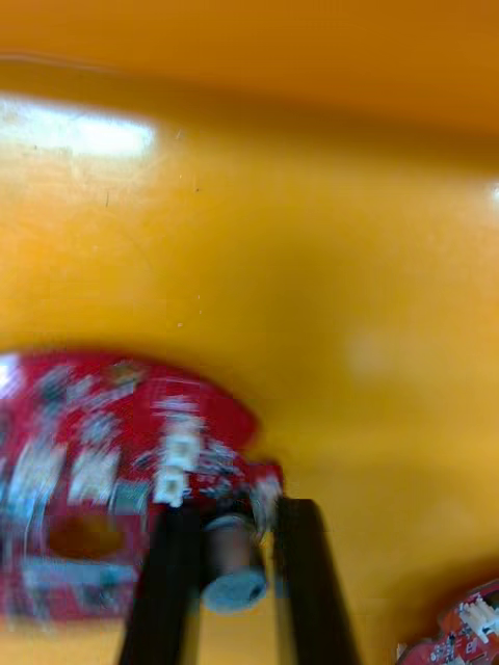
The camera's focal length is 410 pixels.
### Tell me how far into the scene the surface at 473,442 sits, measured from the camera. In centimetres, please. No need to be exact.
12 centimetres

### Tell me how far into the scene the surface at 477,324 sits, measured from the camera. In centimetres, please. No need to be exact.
10 centimetres

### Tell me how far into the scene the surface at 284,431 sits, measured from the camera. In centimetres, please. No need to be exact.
11 centimetres

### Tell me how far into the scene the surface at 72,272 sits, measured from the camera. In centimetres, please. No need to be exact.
9 centimetres

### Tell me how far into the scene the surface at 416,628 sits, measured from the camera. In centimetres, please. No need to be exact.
14 centimetres

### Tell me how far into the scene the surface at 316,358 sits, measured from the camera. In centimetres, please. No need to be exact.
10 centimetres

